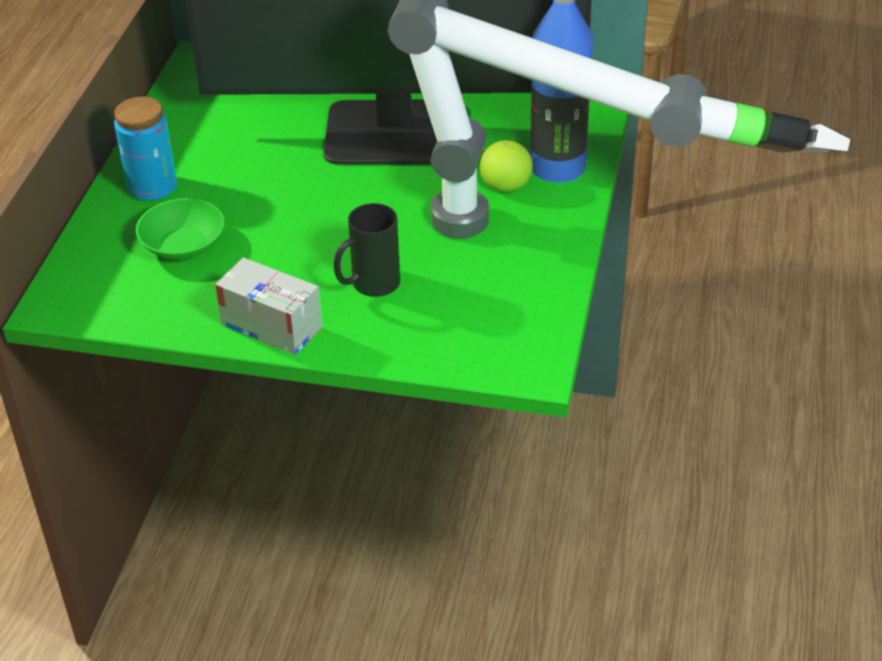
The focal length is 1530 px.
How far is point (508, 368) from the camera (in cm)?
206.3
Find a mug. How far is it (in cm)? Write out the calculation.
Location: (371, 251)
Opposite edges: (367, 204), (367, 295)
Size in pixels = 295 - 204 = 91 px
True size: about 12.8 cm
Depth = focal length * true size / size in pixels = 1530 * 12.8 / 91 = 215.2 cm
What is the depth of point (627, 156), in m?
2.65
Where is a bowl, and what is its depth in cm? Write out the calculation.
Location: (180, 228)
Opposite edges: (136, 229), (222, 229)
Size in pixels = 222 - 136 = 86 px
True size: about 12.6 cm
Depth = focal length * true size / size in pixels = 1530 * 12.6 / 86 = 224.2 cm
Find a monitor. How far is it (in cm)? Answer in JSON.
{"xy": [346, 65], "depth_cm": 237.6}
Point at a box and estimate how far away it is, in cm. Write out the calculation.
Location: (269, 306)
Opposite edges: (216, 284), (322, 327)
Size in pixels = sqrt((322 - 216)^2 + (327 - 284)^2) = 114 px
True size: about 15.6 cm
Depth = focal length * true size / size in pixels = 1530 * 15.6 / 114 = 209.4 cm
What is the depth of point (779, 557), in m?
2.75
